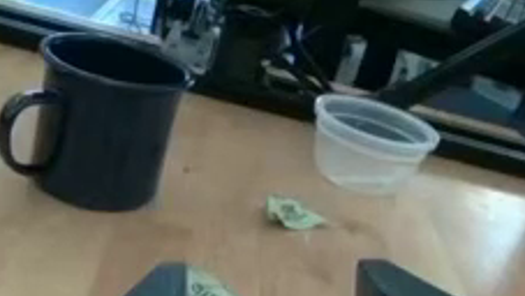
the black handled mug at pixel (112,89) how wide 10.1 cm.
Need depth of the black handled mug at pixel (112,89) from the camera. 45.6 cm.
